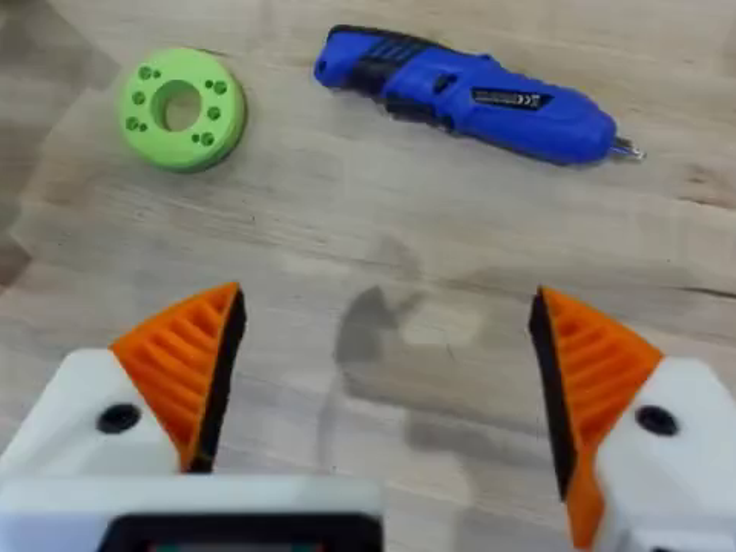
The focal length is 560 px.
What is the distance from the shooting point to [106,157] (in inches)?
16.75

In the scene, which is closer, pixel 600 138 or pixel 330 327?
pixel 600 138

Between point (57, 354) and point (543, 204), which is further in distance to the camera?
point (57, 354)

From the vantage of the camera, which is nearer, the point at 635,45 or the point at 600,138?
the point at 600,138

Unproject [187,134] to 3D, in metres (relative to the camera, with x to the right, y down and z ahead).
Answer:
(-0.128, -0.101, 0.398)

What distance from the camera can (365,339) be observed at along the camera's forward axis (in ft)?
1.315

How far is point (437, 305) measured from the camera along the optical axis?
1.301 ft

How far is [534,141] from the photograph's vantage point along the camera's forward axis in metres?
0.362

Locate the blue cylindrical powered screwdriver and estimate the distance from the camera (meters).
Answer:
[465,97], 0.360 meters

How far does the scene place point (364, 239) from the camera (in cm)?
40.3

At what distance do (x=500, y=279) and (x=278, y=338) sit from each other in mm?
164

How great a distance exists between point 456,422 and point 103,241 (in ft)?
0.957

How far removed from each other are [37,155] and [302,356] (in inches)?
10.13

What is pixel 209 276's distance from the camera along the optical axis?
0.414 m

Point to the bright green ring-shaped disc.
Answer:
(181, 106)

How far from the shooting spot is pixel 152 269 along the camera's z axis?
0.419 metres

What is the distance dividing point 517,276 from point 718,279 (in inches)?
5.26

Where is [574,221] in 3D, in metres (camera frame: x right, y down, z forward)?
(0.144, -0.038, 0.389)

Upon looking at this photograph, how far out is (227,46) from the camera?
0.419 m
